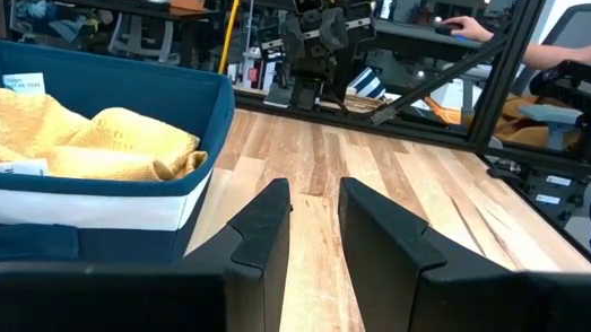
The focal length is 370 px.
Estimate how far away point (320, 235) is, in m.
0.396
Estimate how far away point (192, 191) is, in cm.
21.6
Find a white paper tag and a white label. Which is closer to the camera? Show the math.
White paper tag: pixel (555, 180), depth: about 72.0 cm
White label: pixel (23, 83), depth: about 43.8 cm
Comparison: 43.8 < 72.0
Answer: white label
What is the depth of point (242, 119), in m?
0.718
